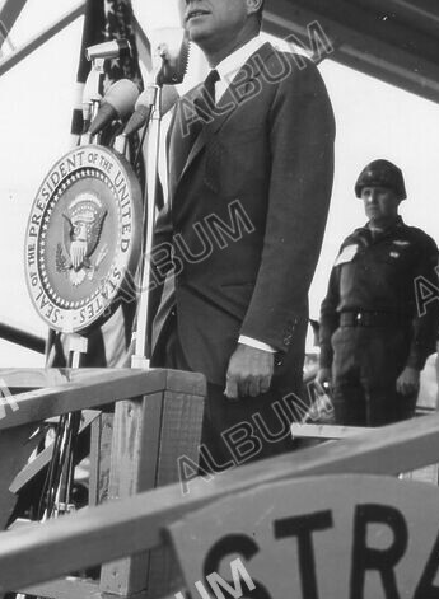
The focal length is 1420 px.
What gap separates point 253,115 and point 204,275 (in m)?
0.34

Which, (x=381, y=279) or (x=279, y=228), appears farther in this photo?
(x=381, y=279)

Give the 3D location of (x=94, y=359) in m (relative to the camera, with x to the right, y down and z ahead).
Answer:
(-0.41, 0.20, 4.73)

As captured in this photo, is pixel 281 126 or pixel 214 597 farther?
pixel 281 126

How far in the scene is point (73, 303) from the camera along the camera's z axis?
11.3 ft

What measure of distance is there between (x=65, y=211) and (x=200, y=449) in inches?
32.1

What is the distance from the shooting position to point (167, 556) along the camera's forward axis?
2.88m

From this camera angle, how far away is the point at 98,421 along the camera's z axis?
3050 mm

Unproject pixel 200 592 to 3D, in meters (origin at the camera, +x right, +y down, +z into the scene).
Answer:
(-0.02, 0.35, 1.67)

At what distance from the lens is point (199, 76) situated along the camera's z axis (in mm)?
7835

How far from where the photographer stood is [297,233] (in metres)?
2.82

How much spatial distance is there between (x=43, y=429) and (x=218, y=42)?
1267 millimetres

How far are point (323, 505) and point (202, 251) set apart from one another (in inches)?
47.7

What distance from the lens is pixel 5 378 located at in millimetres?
3219

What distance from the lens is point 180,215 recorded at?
9.91 ft

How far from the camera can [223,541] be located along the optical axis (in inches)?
67.0

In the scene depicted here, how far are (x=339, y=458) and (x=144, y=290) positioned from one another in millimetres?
1318

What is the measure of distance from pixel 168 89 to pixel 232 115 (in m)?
0.33

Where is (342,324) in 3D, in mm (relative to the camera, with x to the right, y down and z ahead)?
(587, 121, 6751)

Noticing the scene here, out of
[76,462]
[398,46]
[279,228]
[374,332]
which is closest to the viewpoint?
[279,228]

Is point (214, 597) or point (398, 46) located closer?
point (214, 597)

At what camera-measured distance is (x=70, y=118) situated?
18.7 feet

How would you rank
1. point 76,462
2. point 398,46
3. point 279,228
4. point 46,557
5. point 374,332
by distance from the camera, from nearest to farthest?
1. point 46,557
2. point 279,228
3. point 76,462
4. point 374,332
5. point 398,46
